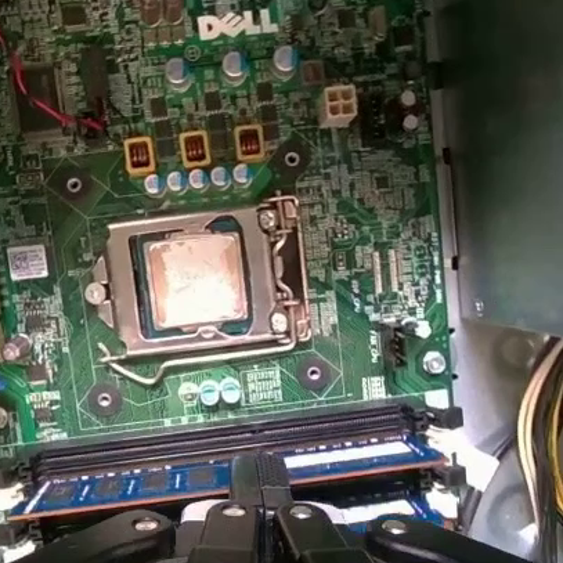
Does the width of the square metal processor socket near (x=194, y=269) fall short of 14 mm? Return JSON. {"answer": false}
Considering the location of the square metal processor socket near (x=194, y=269), what displacement along the camera's left/right, up/down and forward/back would the motherboard near (x=145, y=206) need to reach it? Give it in millimeters. Use signs: + is right and up and forward. Return JSON. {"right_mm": 16, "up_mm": -21, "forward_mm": 0}
